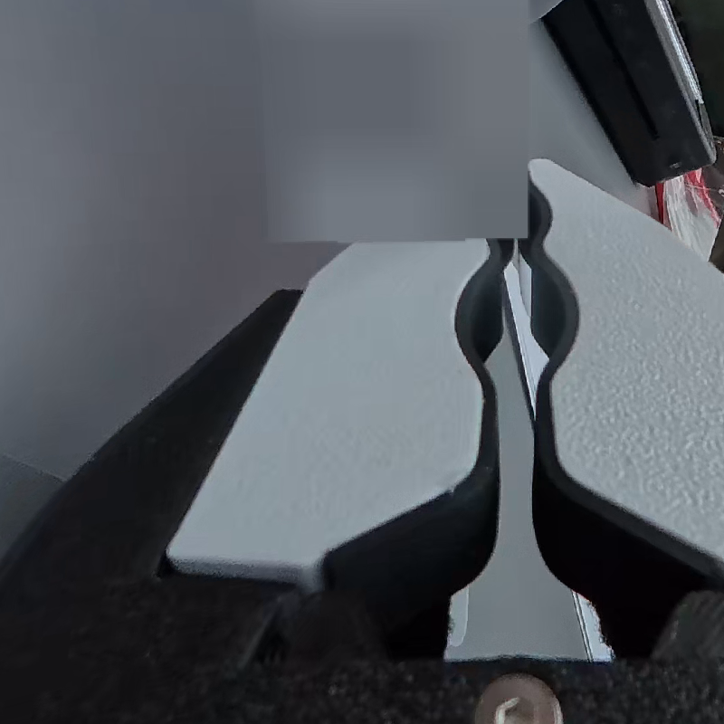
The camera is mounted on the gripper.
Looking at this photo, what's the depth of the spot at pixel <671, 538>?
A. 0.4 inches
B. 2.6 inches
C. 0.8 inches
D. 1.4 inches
B

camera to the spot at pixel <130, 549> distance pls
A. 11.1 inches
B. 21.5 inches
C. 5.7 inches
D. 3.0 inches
D

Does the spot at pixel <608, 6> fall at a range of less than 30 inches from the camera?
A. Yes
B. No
A

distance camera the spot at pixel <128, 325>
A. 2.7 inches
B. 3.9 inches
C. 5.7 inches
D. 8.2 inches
C

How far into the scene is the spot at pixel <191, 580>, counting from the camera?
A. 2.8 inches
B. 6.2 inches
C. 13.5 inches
A

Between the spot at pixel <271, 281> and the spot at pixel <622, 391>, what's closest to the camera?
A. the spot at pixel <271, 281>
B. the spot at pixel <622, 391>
B

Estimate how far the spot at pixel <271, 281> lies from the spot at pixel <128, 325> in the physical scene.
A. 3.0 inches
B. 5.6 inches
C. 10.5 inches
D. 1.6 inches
D

